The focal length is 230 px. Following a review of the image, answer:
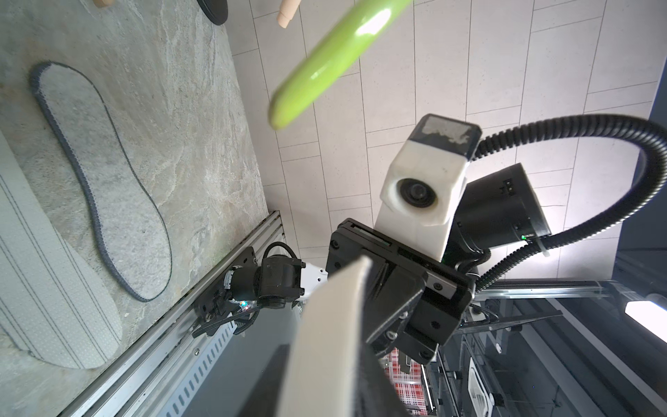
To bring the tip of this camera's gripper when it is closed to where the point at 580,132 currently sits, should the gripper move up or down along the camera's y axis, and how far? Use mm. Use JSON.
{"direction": "up", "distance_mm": 90}

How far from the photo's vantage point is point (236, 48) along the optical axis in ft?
2.00

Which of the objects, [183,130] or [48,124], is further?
[183,130]

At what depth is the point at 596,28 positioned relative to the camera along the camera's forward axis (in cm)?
49.3

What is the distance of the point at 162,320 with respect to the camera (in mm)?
323

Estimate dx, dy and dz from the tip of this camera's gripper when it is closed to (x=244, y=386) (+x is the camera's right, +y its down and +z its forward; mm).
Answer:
(-166, 278, 390)

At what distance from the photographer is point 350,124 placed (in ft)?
2.08

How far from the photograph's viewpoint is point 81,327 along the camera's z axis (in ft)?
0.77

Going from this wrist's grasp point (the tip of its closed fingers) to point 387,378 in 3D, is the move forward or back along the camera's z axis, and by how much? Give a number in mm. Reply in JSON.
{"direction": "back", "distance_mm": 24}

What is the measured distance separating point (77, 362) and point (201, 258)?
0.19 metres

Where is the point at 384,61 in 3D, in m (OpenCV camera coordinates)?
(0.148, -0.361, 0.571)

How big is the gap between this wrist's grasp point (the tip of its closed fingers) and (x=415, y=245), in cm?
10.7

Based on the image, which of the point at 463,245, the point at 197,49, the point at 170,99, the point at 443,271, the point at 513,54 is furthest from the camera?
the point at 513,54

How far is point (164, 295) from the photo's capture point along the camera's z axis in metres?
0.33

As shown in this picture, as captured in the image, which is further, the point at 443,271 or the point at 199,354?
the point at 199,354

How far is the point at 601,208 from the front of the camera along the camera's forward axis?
0.60 metres

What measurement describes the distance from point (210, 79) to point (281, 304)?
1.421 feet

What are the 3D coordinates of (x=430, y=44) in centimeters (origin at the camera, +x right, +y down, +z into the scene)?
(24.9, -38.1, 54.5)

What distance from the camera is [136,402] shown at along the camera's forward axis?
0.28m

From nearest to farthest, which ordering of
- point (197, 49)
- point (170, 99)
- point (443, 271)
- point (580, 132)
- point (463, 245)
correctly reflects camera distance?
1. point (580, 132)
2. point (443, 271)
3. point (463, 245)
4. point (170, 99)
5. point (197, 49)

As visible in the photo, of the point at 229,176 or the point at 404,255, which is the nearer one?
the point at 404,255

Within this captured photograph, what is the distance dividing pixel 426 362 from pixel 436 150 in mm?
143

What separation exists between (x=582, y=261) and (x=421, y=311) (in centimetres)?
82.6

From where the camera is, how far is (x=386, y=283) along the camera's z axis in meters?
0.15

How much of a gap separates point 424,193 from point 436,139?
0.03m

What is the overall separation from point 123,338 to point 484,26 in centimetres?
83.3

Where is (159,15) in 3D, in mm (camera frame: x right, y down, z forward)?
(-250, -291, 356)
